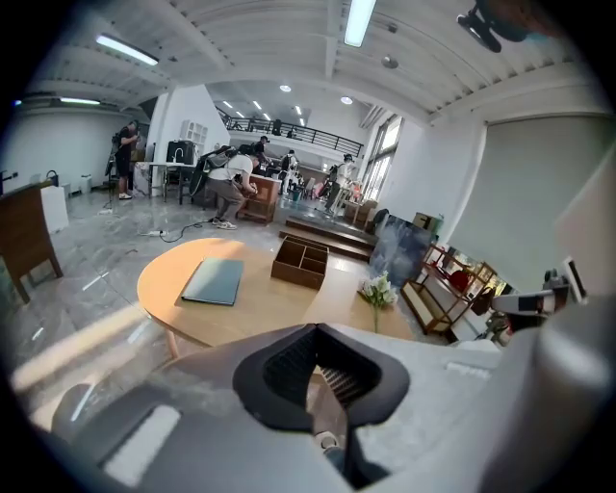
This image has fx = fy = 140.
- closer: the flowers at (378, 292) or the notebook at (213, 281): The notebook
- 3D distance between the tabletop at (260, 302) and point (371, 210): 11.3 ft
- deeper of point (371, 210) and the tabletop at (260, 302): Point (371, 210)
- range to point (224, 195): 5.3 ft
